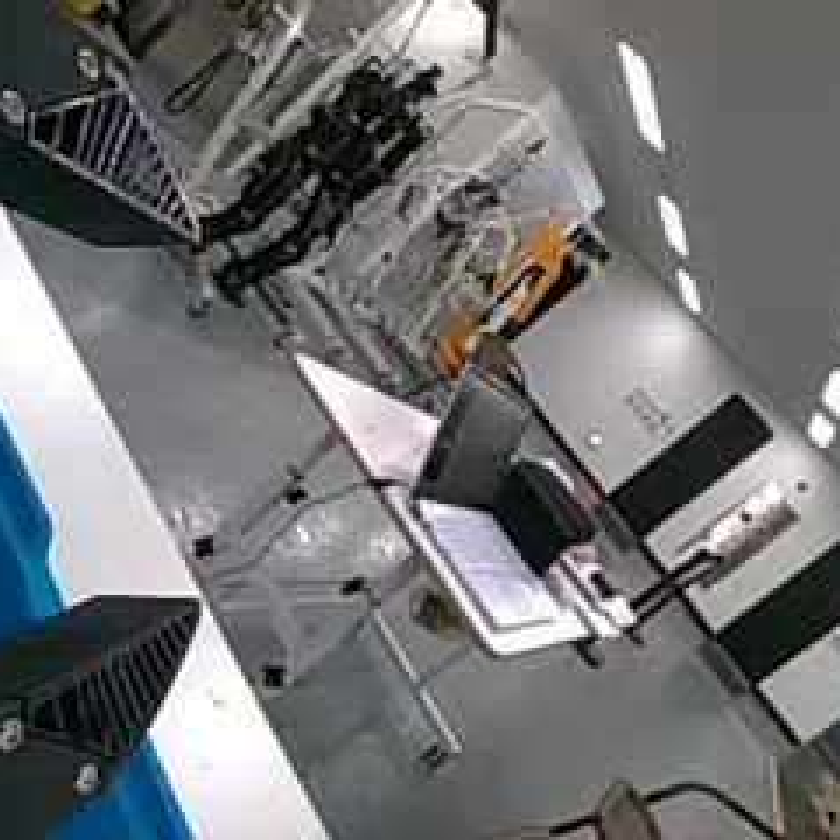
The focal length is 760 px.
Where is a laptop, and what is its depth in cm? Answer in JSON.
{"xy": [491, 414], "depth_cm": 133.4}
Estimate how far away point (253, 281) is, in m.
3.497
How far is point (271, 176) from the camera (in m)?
3.222
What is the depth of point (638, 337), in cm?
765.9
